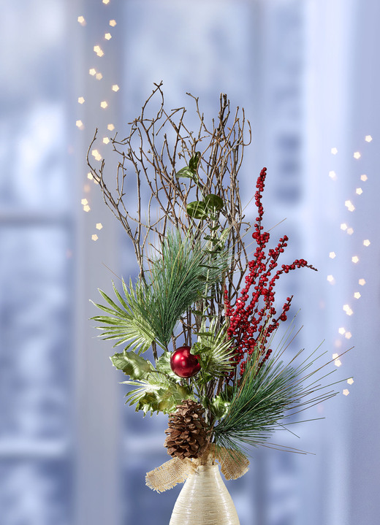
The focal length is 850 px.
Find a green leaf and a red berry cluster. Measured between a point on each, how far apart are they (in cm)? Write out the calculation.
Green leaf: pixel (157, 394), depth ≈ 138.7 cm
Red berry cluster: pixel (259, 292), depth ≈ 135.9 cm
Difference across the image ≈ 23.6 cm
Depth difference = 138.7 − 135.9 = 2.8 cm
Distance = √(difference across the image² + depth difference²) = √(23.6² + 2.8²) = 23.8 cm
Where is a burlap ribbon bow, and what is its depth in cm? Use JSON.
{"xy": [189, 466], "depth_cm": 139.5}
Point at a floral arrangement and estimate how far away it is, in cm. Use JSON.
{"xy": [201, 294], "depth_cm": 135.6}
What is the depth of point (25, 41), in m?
1.84
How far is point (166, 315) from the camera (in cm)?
135.3
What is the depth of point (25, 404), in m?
1.83
